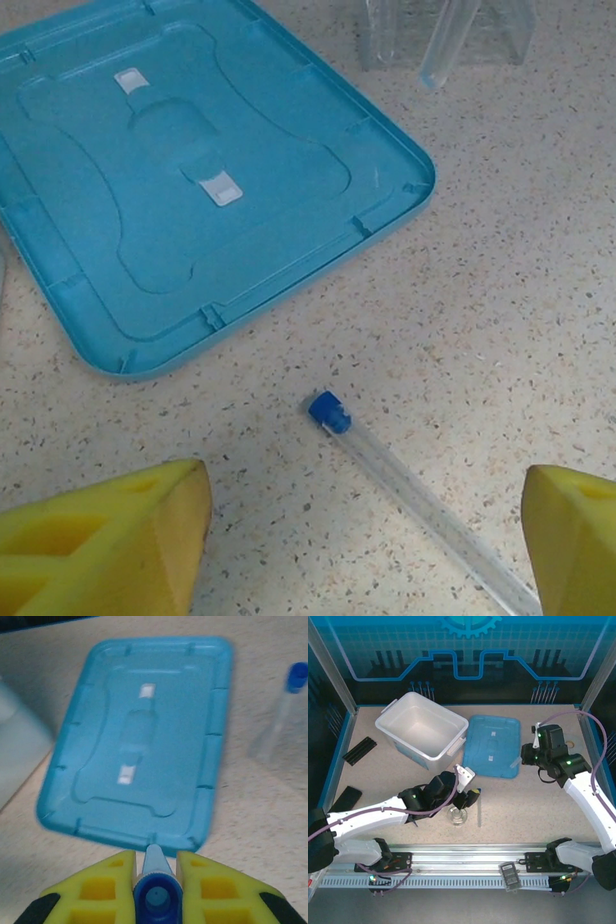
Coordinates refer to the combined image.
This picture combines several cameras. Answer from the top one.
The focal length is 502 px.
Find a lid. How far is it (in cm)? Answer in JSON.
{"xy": [178, 192], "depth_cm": 32.9}
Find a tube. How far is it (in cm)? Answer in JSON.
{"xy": [416, 504], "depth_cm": 23.9}
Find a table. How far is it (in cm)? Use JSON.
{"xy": [615, 257], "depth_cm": 31.4}
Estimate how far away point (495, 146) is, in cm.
36.1
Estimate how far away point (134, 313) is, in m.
0.28
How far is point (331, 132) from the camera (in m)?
0.36
